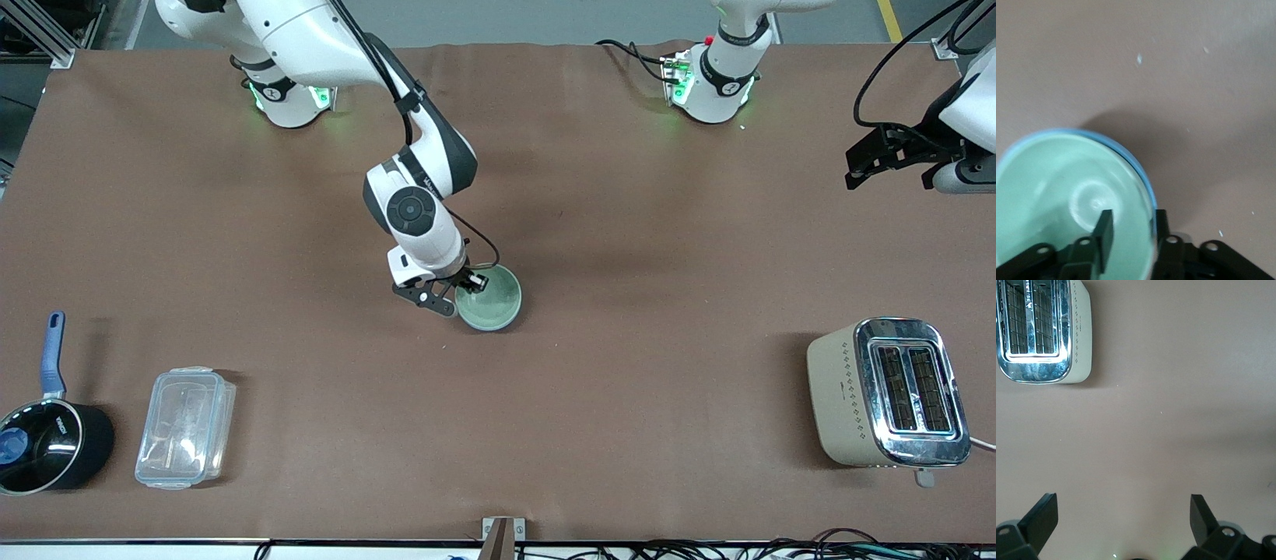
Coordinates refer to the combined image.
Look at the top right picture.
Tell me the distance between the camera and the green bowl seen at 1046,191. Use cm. ~20.1 cm
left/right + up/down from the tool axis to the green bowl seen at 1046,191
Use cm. 7.9 cm to the left; 0.9 cm up
